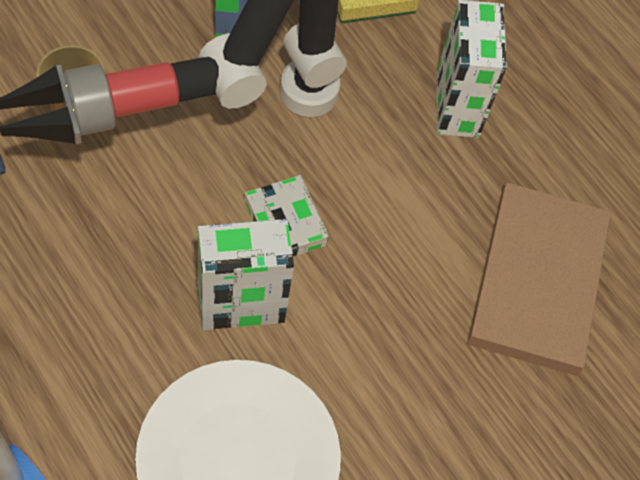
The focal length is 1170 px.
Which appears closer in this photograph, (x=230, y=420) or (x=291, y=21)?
(x=230, y=420)

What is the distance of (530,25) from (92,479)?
86.7 centimetres

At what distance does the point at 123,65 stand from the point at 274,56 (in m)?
0.203

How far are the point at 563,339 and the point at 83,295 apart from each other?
0.577m

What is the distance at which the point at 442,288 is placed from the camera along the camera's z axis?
145.1cm

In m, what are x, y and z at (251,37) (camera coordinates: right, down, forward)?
(-0.077, -0.227, 1.315)

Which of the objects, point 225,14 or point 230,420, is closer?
point 230,420

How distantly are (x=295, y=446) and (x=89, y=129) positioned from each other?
1.400 ft

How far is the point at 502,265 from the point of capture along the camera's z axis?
1.442 meters

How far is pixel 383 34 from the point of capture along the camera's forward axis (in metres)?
1.625

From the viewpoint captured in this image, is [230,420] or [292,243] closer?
[230,420]

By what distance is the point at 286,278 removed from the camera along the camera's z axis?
51.12 inches

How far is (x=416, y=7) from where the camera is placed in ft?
5.360

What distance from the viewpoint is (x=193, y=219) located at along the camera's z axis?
146.4cm

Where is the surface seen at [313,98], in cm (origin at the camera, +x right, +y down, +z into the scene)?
(-0.8, -18.4, 152.2)

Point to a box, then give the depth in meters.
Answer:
(244, 273), 1.272 meters

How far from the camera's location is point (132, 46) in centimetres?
157.7

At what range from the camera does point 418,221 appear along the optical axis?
1.492 meters
